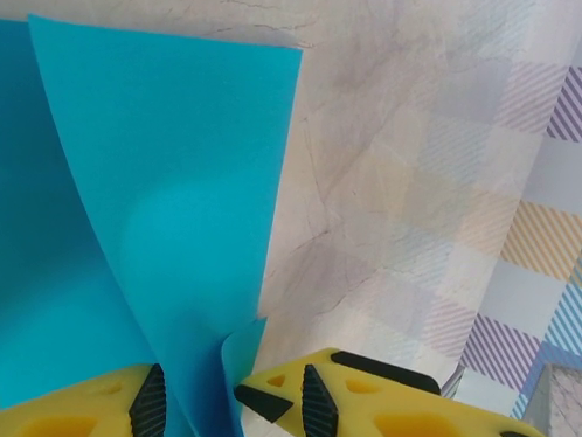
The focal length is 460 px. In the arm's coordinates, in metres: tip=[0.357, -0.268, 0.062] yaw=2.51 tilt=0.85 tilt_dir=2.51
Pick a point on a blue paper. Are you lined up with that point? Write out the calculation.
Blue paper: pixel (125, 193)
Going straight down, the gripper lands at: (111, 305)
Gap right in the image: about 0.007 m
Gap up in the image: about 0.029 m
Image right, in the arm's axes = (cos(yaw), sin(yaw)) = (cos(2.51), sin(2.51)) = (-0.807, 0.590)
Image up, in the arm's axes = (-sin(yaw), cos(yaw)) = (-0.590, -0.807)
Move = gap right * image right + gap up * image up = 0.007 * (-0.807, 0.590) + 0.029 * (-0.590, -0.807) = (-0.023, -0.019) m
New position = tip + move = (0.357, -0.268) + (-0.023, -0.019) = (0.334, -0.287) m
Length of the move = sqrt((-0.023)^2 + (-0.019)^2) = 0.030 m
Lined up (within 0.02 m)? 0.030 >= 0.02, so no
